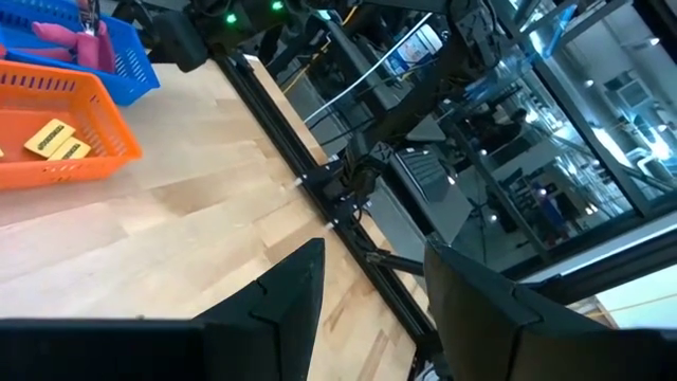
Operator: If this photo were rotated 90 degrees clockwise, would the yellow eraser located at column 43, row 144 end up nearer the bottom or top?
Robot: top
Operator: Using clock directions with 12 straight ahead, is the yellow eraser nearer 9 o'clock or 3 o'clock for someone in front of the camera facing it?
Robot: 3 o'clock
